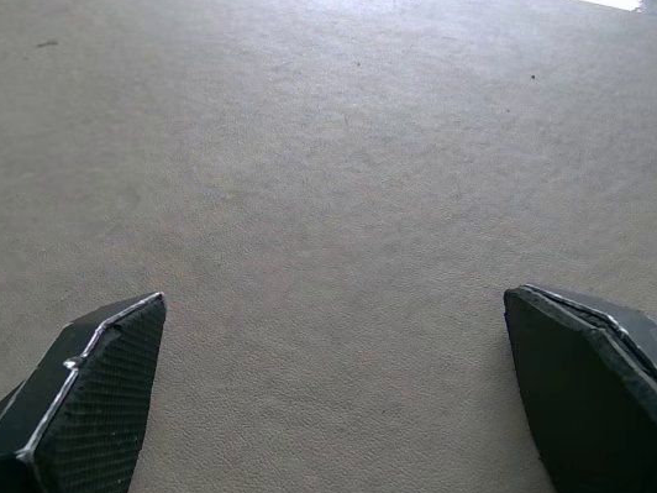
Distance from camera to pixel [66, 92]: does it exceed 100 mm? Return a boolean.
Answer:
true
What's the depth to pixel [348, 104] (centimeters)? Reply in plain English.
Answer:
In this image, the depth of pixel [348, 104] is roughly 16.4 cm.
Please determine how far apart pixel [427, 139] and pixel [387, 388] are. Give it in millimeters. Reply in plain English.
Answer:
The direct distance between pixel [427, 139] and pixel [387, 388] works out to 83 mm.
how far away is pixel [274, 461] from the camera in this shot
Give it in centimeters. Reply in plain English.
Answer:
Measured from the camera, pixel [274, 461] is 8.7 cm away.
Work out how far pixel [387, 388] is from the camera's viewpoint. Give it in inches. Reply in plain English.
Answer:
Pixel [387, 388] appears at a camera distance of 3.8 in.
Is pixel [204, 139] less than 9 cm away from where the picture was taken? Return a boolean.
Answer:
false
